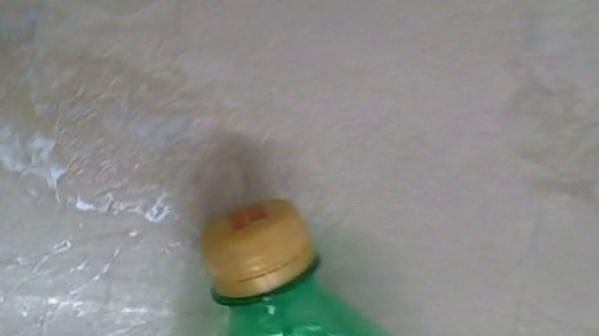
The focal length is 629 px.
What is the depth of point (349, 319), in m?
0.185
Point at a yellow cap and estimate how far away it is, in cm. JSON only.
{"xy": [259, 250], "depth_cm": 16.5}
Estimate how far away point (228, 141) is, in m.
0.187
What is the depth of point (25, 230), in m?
0.170
